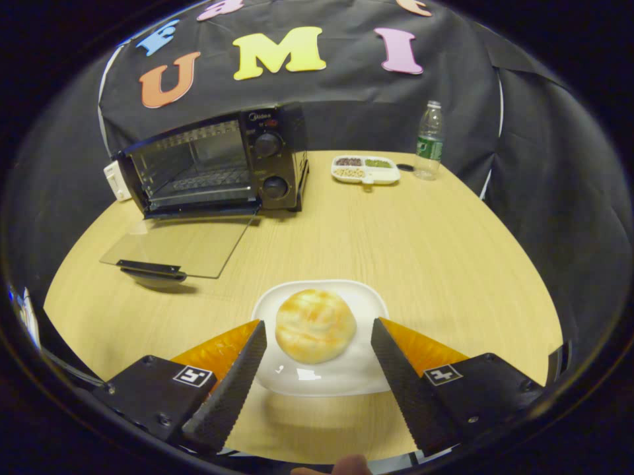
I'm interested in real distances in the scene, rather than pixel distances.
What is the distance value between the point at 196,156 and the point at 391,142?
0.677m

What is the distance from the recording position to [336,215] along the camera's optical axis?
0.332 metres

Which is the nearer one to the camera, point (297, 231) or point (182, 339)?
point (182, 339)

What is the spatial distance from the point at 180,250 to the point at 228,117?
0.241 meters

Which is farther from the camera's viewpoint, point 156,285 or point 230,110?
point 230,110

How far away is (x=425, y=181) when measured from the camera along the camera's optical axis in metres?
0.411

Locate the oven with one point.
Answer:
(209, 165)

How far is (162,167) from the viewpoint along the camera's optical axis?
344 mm

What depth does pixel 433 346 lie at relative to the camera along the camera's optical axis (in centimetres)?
9.1

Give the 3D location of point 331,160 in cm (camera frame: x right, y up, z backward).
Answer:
(3.9, 22.8, -51.8)

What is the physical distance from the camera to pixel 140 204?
1.024 ft

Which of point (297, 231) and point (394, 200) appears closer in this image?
point (297, 231)

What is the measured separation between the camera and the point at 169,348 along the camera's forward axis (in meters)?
0.164

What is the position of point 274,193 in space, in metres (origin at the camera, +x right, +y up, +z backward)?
(-0.063, 0.074, -0.303)

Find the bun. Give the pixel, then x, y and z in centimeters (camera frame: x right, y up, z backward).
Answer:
[315, 326], at (-0.1, -8.2, -15.7)

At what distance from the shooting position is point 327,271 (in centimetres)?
24.6

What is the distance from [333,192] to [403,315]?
0.908 ft

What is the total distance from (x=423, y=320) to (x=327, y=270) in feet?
0.421

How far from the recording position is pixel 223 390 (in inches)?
2.32
